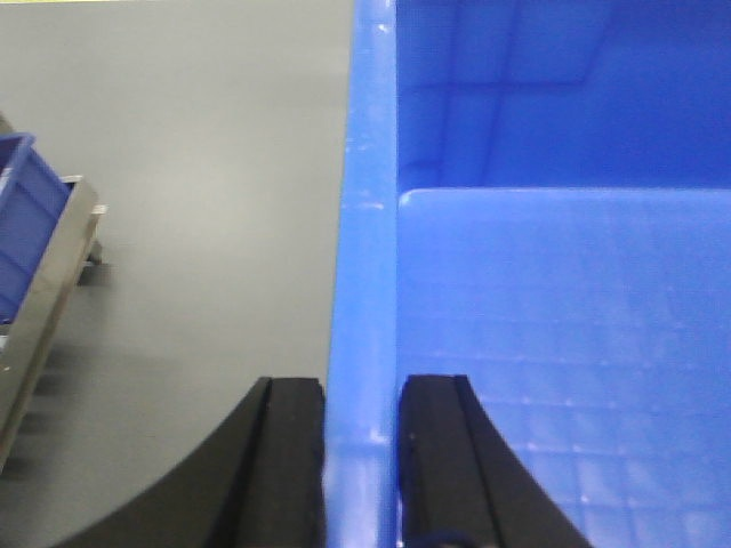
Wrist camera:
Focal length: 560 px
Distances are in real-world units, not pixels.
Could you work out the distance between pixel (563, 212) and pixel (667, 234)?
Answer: approximately 0.066 meters
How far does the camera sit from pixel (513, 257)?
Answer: approximately 0.312 meters
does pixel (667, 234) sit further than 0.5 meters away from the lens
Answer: no
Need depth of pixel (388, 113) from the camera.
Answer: approximately 0.140 meters
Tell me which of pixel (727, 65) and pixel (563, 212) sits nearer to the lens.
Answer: pixel (727, 65)
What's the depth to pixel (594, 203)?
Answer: approximately 0.335 meters
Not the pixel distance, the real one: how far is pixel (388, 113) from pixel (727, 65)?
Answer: approximately 0.218 meters
